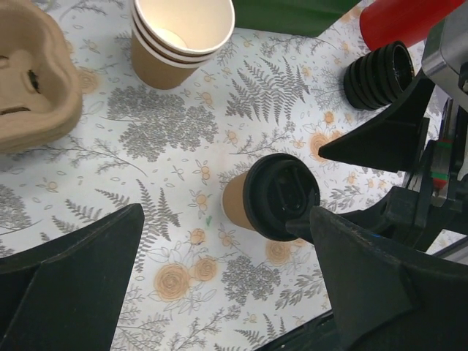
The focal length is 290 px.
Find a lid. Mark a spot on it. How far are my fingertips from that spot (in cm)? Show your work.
Where the fingertips would meet: pixel (225, 212), depth: about 14.9 cm
Lid: pixel (281, 190), depth: about 27.7 cm
Ahead = object depth - fingertip depth = 27.7 - 14.9 = 12.8 cm
Right of the fingertips: about 5.3 cm
Down from the fingertips: about -0.6 cm
Total distance = sqrt(ahead^2 + right^2 + down^2) = sqrt(12.8^2 + 5.3^2 + (-0.6)^2) = 13.9 cm
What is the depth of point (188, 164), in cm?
34.5
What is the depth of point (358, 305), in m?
0.095
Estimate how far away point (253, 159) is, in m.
0.387
